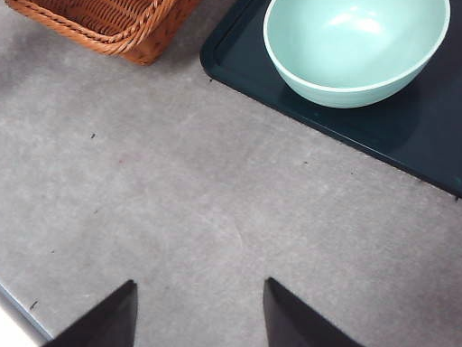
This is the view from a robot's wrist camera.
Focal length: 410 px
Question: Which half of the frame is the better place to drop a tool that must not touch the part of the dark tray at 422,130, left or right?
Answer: left

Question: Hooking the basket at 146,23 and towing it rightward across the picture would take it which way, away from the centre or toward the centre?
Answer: toward the centre

